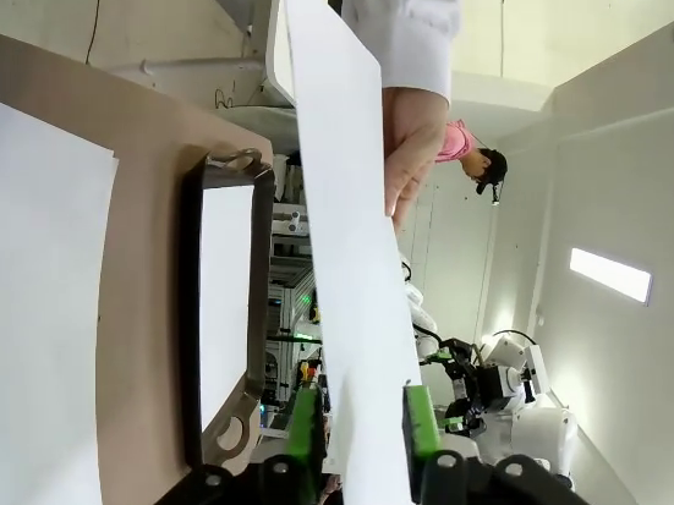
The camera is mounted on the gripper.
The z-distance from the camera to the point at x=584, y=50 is 157.5 inches.
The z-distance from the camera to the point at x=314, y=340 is 89.8 inches.
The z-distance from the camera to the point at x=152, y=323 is 15.1 inches.
